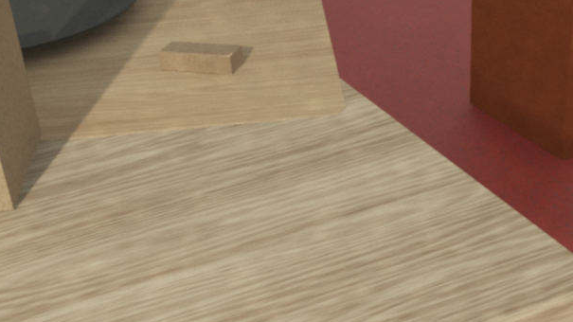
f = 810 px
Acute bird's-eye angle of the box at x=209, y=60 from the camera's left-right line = 20°
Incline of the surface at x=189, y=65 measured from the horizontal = 90°
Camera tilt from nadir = 61°
